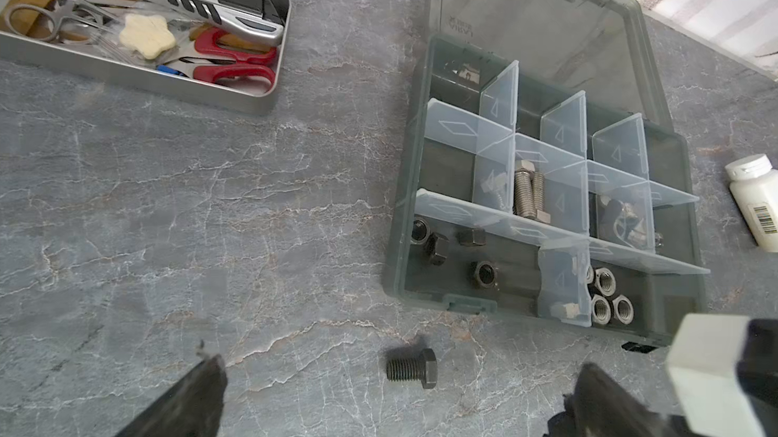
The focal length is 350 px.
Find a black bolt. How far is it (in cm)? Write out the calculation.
Pixel: (402, 368)
Endpoints: (386, 368), (436, 368)
Span in pixels = 436 - 386 = 50 px
Actual span ~ 3.5 cm
Distance from the camera = focal length * actual span / span in pixels = 350 * 3.5 / 50 = 24.5 cm
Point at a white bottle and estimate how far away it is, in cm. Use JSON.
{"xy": [762, 193], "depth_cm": 41.4}
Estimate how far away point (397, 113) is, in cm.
30.1
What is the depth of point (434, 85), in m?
0.32
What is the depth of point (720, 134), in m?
0.47
